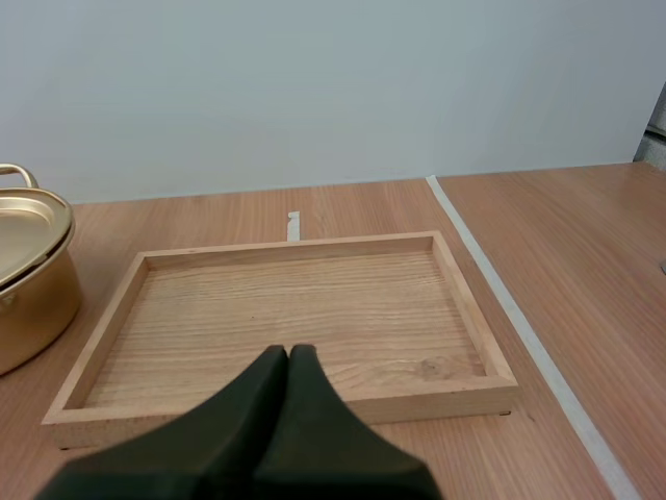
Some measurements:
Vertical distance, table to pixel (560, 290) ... 0.0 cm.
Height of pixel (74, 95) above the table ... 12.1 cm.
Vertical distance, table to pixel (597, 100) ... 8.0 cm.
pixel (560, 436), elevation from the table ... 0.0 cm.
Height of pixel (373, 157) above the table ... 3.0 cm.
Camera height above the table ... 21.6 cm.
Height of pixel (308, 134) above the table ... 6.3 cm.
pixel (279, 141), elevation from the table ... 5.7 cm.
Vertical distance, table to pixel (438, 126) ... 6.2 cm.
